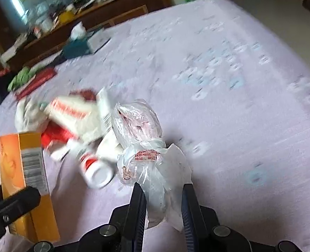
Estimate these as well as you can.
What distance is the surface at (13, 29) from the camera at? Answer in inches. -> Roughly 53.0 in
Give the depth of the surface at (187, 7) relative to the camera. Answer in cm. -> Roughly 64.1 cm
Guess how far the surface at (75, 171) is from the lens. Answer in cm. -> Roughly 26.4 cm
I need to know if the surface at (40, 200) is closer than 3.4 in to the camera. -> No
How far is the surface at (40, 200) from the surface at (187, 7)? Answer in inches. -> Roughly 27.5 in
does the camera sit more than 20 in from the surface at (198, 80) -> No
